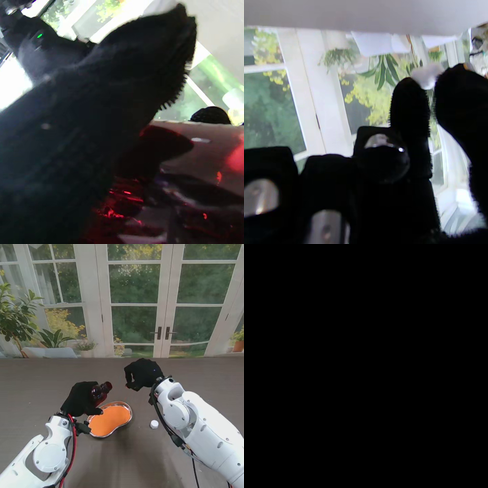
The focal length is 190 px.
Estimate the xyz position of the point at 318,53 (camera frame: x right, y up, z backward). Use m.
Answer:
(-0.119, 0.171, -0.448)

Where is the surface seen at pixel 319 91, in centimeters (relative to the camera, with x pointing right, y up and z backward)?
(-11.6, 7.6, -45.1)

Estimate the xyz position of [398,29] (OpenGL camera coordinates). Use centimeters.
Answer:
(10.4, 29.7, -60.0)

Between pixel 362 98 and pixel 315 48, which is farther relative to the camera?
pixel 362 98

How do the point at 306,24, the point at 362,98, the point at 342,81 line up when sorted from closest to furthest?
the point at 306,24
the point at 342,81
the point at 362,98

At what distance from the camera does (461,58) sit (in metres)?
1.11

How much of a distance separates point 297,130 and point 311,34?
0.23 m

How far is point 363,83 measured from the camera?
0.54 metres

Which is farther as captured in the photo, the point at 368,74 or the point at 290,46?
the point at 368,74

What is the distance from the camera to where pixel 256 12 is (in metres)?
0.31

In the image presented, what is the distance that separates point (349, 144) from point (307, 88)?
0.619 ft

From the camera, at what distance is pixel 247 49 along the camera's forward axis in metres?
0.35

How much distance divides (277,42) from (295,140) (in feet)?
0.73

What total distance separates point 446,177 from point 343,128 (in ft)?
2.06

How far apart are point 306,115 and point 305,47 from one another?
0.16 m

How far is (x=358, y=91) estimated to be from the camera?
528 mm

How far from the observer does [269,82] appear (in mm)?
378

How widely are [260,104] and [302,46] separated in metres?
0.17

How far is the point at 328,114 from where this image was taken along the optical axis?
46.7cm

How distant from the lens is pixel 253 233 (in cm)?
5.3

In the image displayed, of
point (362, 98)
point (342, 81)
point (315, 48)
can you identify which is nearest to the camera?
point (315, 48)

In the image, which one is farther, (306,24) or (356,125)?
(356,125)

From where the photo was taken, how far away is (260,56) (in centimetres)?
36.8
